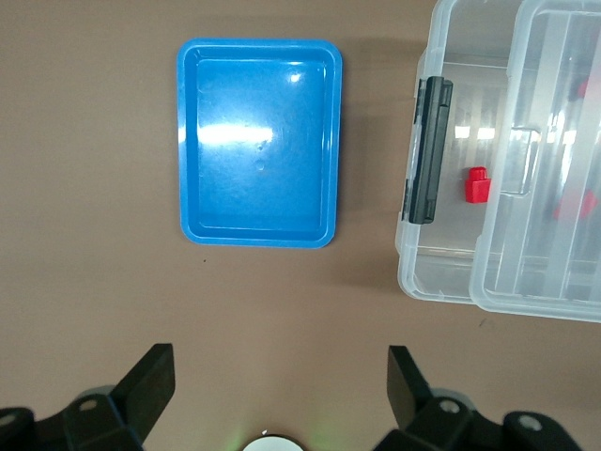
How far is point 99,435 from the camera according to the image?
0.295 feet

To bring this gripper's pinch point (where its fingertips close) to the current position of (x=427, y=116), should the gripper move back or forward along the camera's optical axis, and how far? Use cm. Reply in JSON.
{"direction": "forward", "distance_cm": 27.1}

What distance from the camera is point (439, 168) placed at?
0.45 metres

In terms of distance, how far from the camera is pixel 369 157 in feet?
2.02

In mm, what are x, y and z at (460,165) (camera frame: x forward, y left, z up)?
(612, -265, 108)

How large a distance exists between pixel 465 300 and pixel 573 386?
0.41 metres

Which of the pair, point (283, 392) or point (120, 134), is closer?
point (120, 134)

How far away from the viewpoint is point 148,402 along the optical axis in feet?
0.42

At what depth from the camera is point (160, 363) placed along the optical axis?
0.448ft

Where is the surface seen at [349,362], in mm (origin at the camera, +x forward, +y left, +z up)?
(682, -87, -249)

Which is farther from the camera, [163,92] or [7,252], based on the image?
[7,252]

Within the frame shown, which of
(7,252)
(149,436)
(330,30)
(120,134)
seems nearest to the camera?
(330,30)

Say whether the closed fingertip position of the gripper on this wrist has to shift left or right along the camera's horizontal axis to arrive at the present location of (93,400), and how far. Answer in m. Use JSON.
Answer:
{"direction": "left", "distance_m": 0.052}

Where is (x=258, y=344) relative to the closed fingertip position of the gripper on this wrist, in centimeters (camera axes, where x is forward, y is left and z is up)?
(51.9, 7.4, -15.3)

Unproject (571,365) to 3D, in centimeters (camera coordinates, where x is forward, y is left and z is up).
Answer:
(66.7, -49.5, -25.0)

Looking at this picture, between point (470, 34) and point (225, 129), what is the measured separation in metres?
0.40

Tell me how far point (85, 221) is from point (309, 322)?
0.45m

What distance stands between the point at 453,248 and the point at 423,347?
0.19m

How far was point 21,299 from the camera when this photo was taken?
2.249ft

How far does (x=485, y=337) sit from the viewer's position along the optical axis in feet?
2.18

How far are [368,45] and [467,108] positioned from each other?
0.19 meters

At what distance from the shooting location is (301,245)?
2.035 ft

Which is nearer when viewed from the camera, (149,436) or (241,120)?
(241,120)

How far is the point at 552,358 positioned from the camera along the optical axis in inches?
26.23

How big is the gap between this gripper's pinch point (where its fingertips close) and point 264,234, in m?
0.48

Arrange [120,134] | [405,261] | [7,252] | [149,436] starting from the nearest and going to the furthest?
1. [405,261]
2. [120,134]
3. [7,252]
4. [149,436]

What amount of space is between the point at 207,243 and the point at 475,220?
1.530 ft
